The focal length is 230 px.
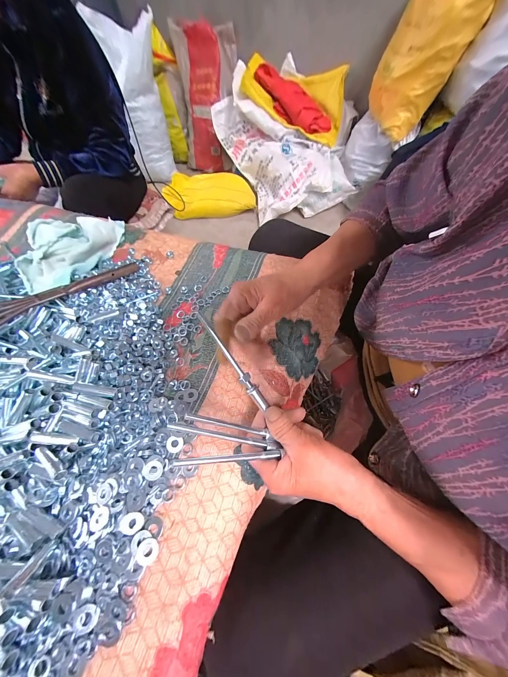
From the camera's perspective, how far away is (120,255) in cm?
45.4

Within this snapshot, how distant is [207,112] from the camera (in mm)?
1321

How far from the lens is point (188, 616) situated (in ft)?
0.653

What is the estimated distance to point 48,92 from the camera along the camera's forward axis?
598 mm

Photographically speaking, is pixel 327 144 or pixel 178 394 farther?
pixel 327 144

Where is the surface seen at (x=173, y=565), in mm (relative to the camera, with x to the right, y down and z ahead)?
(-74, 209, 213)

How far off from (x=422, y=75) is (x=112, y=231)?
150.0 cm

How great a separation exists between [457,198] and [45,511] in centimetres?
48.1

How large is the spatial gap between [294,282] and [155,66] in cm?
188.5

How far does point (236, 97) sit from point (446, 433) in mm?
1523

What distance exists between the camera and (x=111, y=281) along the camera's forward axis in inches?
14.68

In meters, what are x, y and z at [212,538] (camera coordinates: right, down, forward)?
(-0.040, 0.193, 0.223)

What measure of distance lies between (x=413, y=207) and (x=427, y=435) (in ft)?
0.834

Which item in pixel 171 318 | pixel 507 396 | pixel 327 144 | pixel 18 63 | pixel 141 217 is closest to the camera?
pixel 507 396

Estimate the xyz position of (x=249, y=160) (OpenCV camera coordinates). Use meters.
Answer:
(-0.023, -0.982, 1.275)

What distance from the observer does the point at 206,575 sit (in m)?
0.210

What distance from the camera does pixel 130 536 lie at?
0.732 feet

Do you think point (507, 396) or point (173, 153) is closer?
point (507, 396)

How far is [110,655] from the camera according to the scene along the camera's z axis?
191mm

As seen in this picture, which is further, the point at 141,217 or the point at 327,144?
the point at 327,144

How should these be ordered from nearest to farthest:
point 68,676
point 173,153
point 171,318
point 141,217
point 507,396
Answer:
1. point 507,396
2. point 68,676
3. point 171,318
4. point 141,217
5. point 173,153

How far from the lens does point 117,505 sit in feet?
0.772

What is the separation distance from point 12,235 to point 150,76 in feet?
4.524
